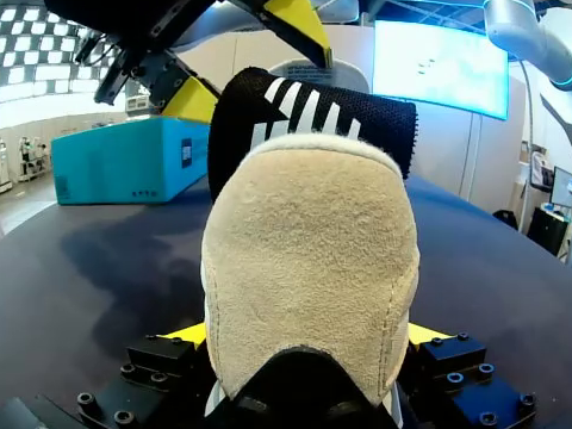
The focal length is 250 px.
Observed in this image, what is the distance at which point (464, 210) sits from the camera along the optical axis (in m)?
0.43

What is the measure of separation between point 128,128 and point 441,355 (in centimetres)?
45.1

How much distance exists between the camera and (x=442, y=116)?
1.89 metres

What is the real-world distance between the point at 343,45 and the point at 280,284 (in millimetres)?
2370

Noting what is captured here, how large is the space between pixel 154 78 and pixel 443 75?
6.314ft

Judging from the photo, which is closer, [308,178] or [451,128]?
[308,178]

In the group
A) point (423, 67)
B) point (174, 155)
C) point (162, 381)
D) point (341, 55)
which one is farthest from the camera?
point (341, 55)

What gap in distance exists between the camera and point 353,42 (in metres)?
1.78

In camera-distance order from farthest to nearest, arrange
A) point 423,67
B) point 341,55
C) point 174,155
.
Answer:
point 341,55 > point 423,67 > point 174,155

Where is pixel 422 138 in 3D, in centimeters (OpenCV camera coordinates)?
(122.4, -70.8, 198.3)

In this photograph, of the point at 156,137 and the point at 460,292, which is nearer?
the point at 460,292

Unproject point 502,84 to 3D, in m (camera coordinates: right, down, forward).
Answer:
(1.496, -0.971, 1.105)

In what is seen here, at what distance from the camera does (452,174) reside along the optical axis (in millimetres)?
2062

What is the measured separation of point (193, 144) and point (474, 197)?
8.838 ft

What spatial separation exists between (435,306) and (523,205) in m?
2.85

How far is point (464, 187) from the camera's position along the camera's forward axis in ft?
6.82

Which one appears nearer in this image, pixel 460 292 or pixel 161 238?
pixel 460 292

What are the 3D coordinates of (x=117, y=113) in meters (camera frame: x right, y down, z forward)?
(-3.477, -2.069, 4.004)

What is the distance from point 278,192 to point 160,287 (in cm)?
18.3

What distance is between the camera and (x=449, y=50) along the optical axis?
123.6 centimetres

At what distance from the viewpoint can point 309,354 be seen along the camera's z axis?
48 mm

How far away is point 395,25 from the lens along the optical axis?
1.37 m

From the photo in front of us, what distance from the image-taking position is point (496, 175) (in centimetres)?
198.7
